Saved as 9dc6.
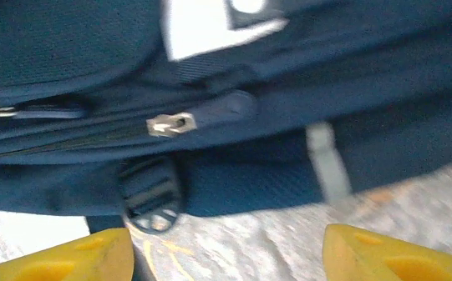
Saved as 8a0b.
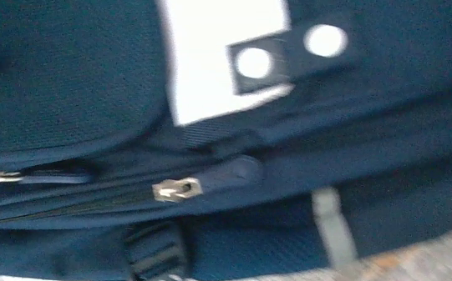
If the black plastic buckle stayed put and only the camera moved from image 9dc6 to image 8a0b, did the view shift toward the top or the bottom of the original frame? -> the top
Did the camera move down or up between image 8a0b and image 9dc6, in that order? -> down
